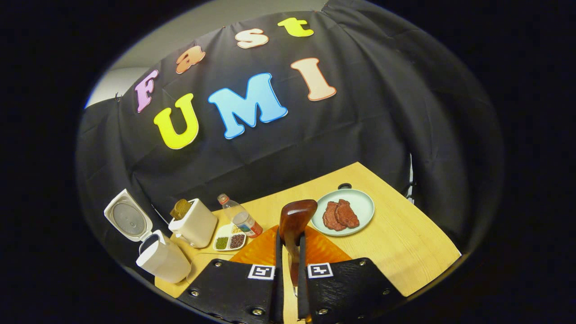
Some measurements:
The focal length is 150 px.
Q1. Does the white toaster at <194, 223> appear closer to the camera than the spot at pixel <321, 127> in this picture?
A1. Yes

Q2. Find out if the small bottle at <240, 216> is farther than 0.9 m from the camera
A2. No

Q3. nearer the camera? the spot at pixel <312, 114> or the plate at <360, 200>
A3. plate at <360, 200>

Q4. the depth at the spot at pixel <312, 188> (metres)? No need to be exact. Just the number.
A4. 0.64

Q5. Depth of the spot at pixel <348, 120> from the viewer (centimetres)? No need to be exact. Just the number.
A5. 74

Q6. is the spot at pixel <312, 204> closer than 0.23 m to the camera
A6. Yes

